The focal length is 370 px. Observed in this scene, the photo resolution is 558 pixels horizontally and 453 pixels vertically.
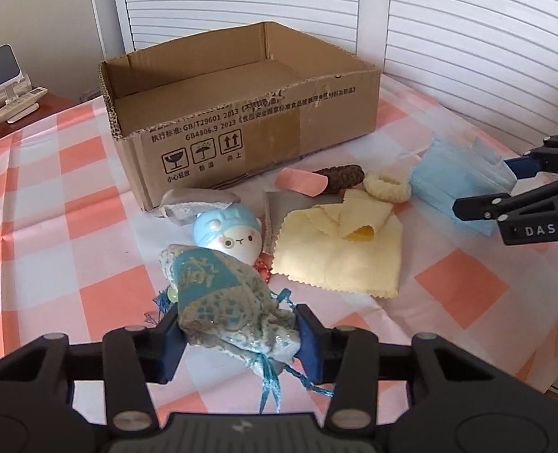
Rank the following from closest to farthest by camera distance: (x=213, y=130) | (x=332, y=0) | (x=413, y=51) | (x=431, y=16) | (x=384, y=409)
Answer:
(x=384, y=409) → (x=213, y=130) → (x=431, y=16) → (x=413, y=51) → (x=332, y=0)

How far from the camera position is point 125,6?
0.860 m

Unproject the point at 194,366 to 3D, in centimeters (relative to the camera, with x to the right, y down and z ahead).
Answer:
(-5.1, 8.6, 21.4)

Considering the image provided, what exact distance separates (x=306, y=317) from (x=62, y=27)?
1070mm

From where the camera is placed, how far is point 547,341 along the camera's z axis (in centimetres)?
21.1

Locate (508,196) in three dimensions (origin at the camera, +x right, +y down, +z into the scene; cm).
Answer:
(16.3, -2.0, 22.6)

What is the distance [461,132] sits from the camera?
1.300 feet

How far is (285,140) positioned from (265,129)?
1.04 inches

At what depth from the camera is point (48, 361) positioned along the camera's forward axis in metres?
0.073

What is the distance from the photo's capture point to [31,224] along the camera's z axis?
294mm

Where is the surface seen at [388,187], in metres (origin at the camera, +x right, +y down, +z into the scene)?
(0.089, -0.031, 0.291)

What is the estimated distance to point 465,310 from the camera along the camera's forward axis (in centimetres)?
23.5

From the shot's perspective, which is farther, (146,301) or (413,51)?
(413,51)

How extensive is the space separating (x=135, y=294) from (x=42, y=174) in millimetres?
219

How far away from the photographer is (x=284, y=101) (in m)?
0.301

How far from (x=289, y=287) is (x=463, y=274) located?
134 mm

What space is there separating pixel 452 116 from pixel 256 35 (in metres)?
0.298

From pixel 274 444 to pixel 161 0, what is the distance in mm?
984

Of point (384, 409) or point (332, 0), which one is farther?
point (332, 0)

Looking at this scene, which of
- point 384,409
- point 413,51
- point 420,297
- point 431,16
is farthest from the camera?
point 413,51

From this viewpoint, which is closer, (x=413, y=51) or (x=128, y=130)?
(x=128, y=130)

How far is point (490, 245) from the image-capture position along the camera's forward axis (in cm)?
27.6

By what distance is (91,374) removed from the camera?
0.087m
